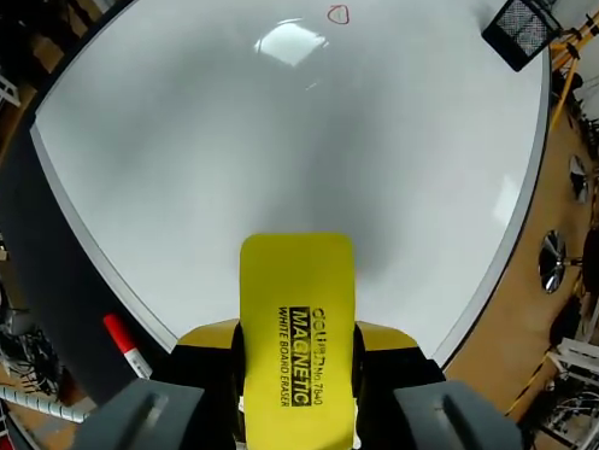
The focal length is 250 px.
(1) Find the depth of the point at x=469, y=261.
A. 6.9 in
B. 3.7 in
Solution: A
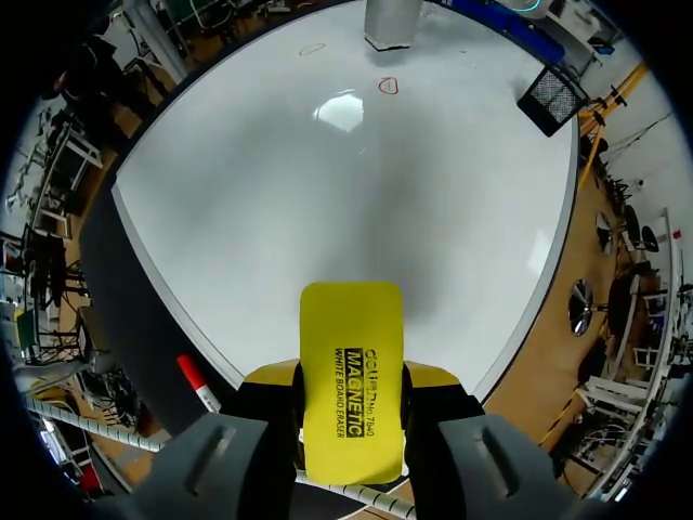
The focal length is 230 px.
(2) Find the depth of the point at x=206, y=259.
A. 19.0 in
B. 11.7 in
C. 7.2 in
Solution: C
